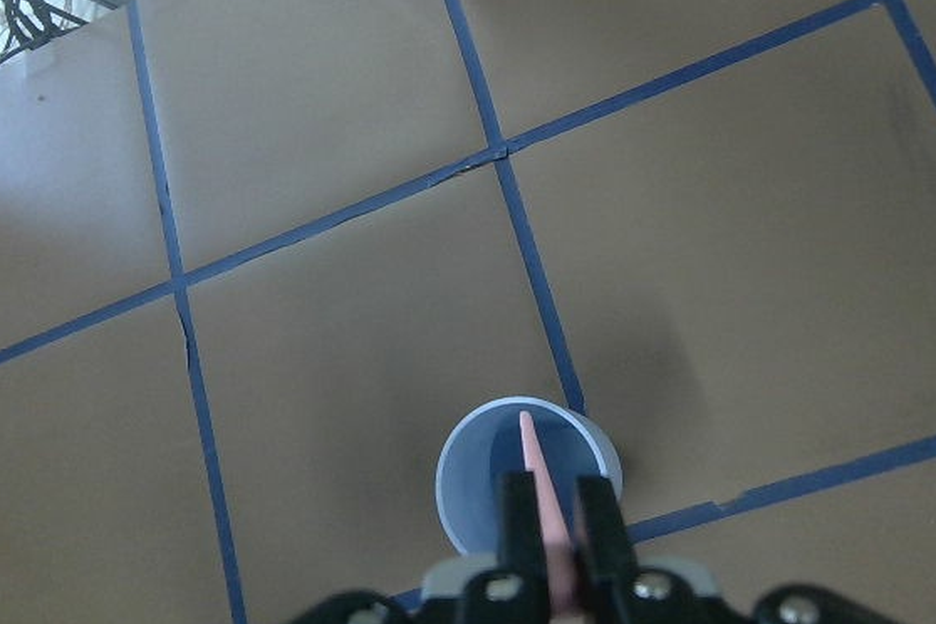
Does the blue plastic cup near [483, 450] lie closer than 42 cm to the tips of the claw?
yes
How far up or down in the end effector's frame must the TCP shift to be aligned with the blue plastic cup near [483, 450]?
down 6.6 cm
